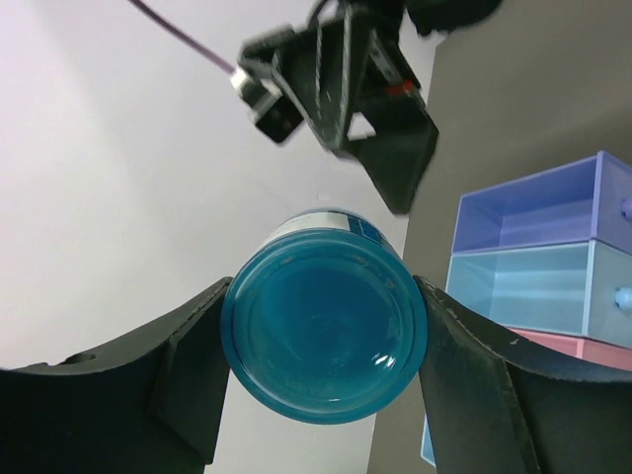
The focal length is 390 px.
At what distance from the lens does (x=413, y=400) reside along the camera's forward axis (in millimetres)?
546

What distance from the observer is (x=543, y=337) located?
1.053ft

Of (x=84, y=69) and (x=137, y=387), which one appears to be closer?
(x=137, y=387)

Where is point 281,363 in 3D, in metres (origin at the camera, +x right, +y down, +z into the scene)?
(-0.012, 0.039, 0.119)

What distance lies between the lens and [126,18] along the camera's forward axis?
0.551 meters

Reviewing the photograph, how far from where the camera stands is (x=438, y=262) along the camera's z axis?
57.8 centimetres

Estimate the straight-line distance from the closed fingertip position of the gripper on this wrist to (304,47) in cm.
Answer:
17.9

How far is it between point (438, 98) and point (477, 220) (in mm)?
334

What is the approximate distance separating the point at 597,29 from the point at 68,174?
0.664 m

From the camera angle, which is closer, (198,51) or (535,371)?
(535,371)

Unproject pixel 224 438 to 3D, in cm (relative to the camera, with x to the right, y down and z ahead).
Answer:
(-13.2, 27.6, 52.5)

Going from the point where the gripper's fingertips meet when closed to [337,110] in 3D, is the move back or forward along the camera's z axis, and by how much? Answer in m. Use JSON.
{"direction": "forward", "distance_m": 0.075}

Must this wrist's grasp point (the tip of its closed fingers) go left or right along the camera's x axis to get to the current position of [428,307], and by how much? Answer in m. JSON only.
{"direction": "right", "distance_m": 0.032}

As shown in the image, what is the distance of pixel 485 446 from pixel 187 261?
512 millimetres

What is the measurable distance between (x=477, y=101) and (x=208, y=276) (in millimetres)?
487

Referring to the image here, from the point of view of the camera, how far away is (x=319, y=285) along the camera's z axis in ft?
0.382

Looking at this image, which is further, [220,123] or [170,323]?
[220,123]

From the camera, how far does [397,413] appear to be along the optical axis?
0.569 meters

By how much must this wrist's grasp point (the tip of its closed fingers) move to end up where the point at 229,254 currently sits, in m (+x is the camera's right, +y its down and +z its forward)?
(-0.134, 0.005, 0.413)

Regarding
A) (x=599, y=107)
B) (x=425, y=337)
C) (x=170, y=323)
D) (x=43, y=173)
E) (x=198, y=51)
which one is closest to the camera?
(x=170, y=323)

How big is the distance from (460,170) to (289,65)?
1.334 ft

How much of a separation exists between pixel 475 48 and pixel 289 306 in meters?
0.679

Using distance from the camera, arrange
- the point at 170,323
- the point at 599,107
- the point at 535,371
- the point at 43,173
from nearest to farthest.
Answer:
1. the point at 535,371
2. the point at 170,323
3. the point at 599,107
4. the point at 43,173

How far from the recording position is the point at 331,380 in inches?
4.72

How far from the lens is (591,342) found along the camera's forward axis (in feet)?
0.936

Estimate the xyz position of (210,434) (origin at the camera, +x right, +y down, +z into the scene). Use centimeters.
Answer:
(-3.2, 5.7, 11.1)

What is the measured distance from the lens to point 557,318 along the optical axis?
1.255ft
